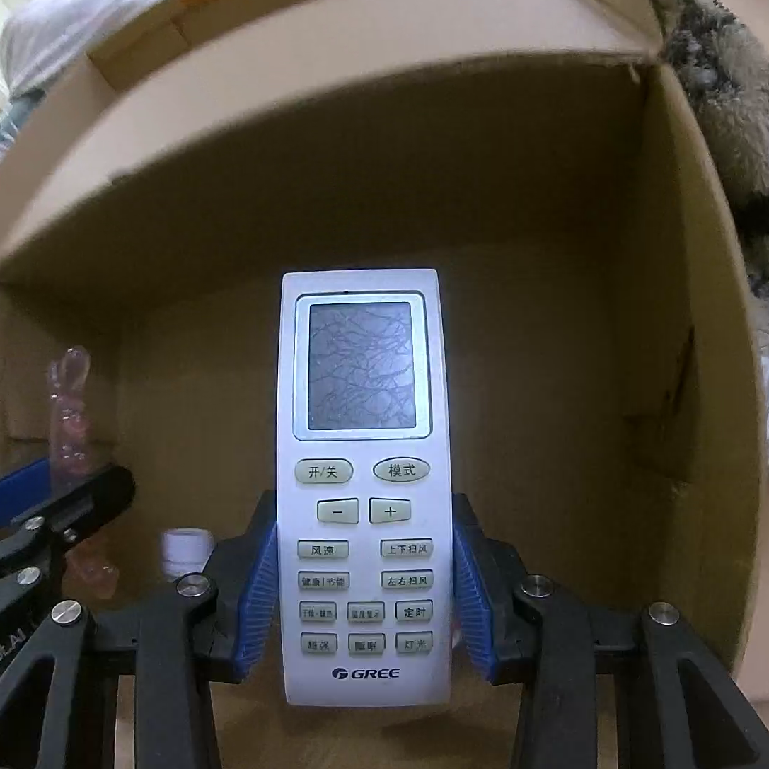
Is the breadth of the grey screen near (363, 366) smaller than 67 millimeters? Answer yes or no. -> yes
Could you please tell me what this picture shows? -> A robotic gripper is holding a white GREE remote control above an open cardboard box.
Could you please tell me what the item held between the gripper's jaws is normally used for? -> Controlling an air conditioner.
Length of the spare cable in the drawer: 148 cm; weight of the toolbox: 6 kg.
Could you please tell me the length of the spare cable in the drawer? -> 148 cm.
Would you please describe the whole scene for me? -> A black gripper with blue pads holds a white remote control with a grey screen and several labelled buttons. Below it is an open brown cardboard box containing a small white cylindrical item and a clear, pinkish plastic-looking object. Part of something grey and furry can be seen outside the box at the upper right.
